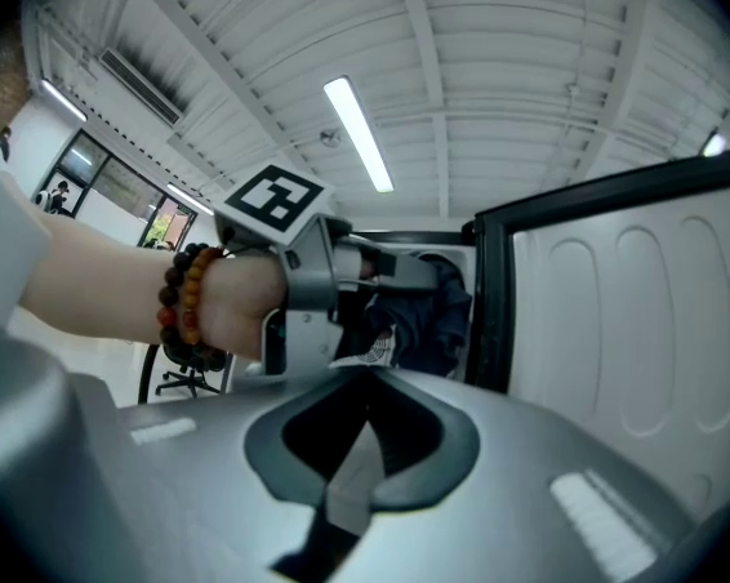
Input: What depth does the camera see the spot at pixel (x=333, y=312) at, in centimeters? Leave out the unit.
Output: 13.4
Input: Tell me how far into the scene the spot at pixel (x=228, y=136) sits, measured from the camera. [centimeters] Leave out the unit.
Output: 178.8
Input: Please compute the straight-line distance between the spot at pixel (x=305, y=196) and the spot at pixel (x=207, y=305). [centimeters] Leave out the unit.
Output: 9.5
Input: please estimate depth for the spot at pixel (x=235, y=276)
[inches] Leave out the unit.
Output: 4.2
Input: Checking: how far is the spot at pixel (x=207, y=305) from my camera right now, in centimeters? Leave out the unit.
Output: 10.3
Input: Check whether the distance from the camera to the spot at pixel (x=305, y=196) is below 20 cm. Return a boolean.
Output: true
